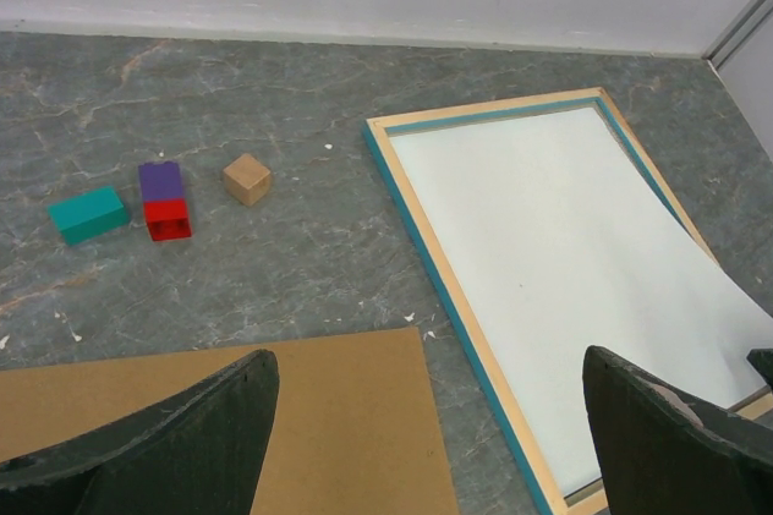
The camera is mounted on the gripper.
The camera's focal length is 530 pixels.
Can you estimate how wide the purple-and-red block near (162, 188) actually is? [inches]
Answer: 1.2
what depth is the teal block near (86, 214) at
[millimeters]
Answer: 421
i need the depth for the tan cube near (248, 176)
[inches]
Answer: 18.6
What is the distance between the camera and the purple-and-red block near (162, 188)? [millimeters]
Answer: 441
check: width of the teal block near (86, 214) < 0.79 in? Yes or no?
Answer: no
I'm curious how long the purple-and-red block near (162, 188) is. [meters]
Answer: 0.066
